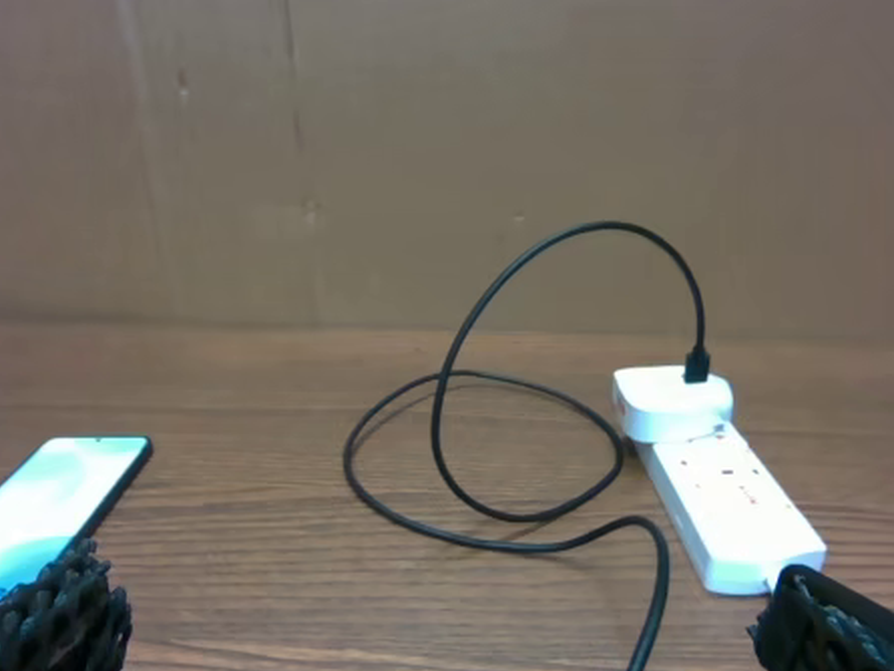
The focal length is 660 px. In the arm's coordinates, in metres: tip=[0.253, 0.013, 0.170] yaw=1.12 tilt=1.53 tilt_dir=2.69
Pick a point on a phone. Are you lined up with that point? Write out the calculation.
Phone: pixel (51, 501)
Where the gripper would land if lowered vertically: below the picture
Offset right in the picture ≈ -0.248 m
Offset up in the picture ≈ 0.239 m
Picture right, in the arm's axes = (cos(yaw), sin(yaw)) = (cos(1.12), sin(1.12)) = (0.436, 0.900)
Picture up, in the arm's axes = (-sin(yaw), cos(yaw)) = (-0.900, 0.436)
Move = offset right × picture right + offset up × picture up = -0.248 × (0.436, 0.900) + 0.239 × (-0.900, 0.436) = (-0.323, -0.119) m
Target = tip + move = (0.253, 0.013) + (-0.323, -0.119) = (-0.070, -0.106) m
Distance to move = √((-0.323)² + (-0.119)²) = 0.344 m
Lined up (within 0.02 m)? 0.344 ≥ 0.02, so no
